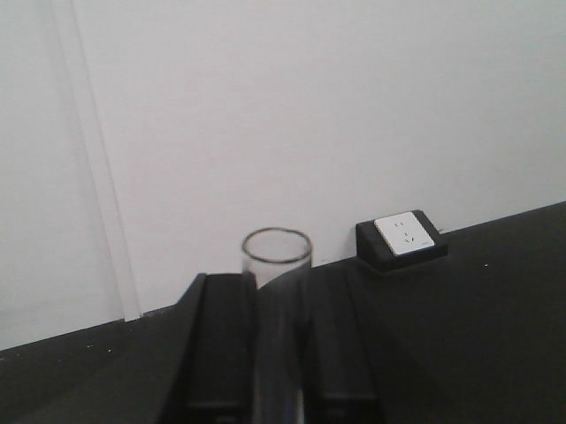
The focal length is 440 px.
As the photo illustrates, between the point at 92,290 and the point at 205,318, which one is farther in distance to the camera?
the point at 92,290

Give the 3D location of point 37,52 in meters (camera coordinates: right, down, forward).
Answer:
(-0.322, -0.192, 0.601)

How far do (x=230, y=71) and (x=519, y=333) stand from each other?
56.2 centimetres

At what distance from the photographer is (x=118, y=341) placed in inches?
26.06

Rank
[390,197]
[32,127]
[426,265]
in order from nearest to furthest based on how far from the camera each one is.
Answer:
1. [32,127]
2. [426,265]
3. [390,197]

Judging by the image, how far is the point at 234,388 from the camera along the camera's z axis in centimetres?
7.9

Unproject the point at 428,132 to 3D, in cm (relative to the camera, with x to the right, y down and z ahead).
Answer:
(30.1, -11.9, 85.4)

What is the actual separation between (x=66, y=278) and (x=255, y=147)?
0.362 metres

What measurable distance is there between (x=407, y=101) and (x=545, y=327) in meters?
0.436

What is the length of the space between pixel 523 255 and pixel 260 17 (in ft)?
2.035

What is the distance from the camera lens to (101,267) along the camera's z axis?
27.34 inches

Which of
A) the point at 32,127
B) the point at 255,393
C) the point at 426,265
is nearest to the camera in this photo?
the point at 255,393

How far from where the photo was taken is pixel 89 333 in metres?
0.692

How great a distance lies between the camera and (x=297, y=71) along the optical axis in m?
0.736

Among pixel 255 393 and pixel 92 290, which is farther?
pixel 92 290

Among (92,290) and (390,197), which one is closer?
(92,290)

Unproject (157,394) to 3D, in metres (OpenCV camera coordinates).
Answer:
(-0.018, 0.032, 0.070)

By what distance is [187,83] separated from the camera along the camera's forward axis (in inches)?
26.74

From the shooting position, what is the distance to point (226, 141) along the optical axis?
0.722 meters

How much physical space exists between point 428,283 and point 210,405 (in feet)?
2.369

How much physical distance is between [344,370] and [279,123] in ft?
2.236

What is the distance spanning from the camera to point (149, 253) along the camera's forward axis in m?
0.719

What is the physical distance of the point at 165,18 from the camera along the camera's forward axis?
648 millimetres
